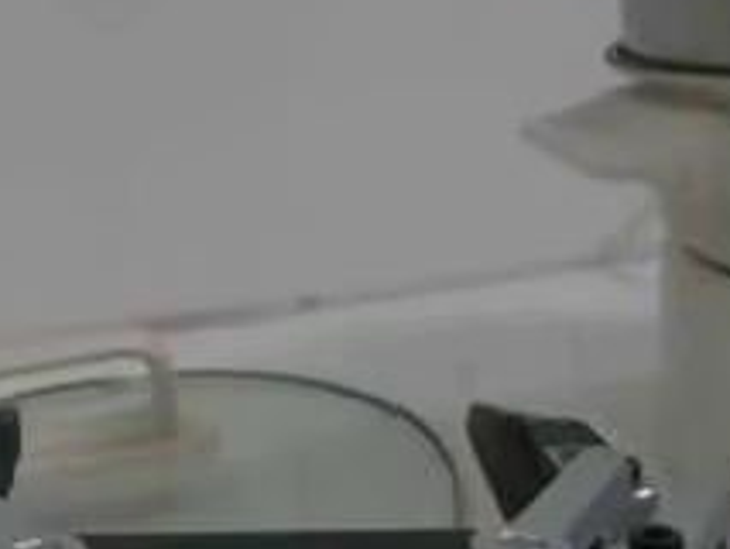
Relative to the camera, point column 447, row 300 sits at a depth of 63.6 centimetres.
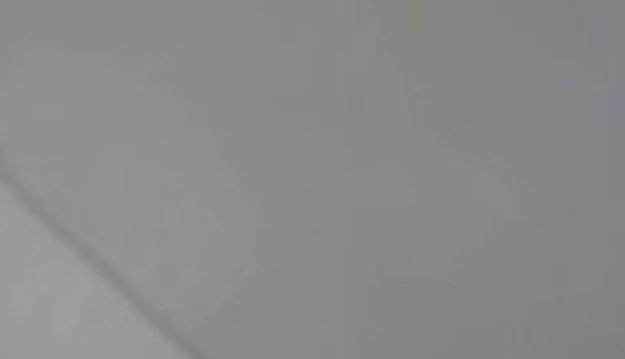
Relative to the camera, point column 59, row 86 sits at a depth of 50.6 centimetres.
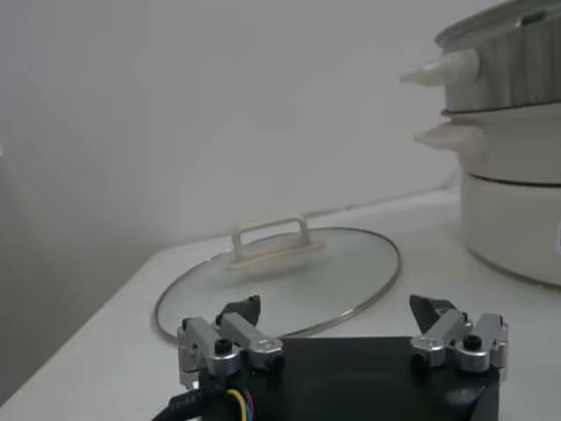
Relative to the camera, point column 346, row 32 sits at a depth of 58.8 centimetres.
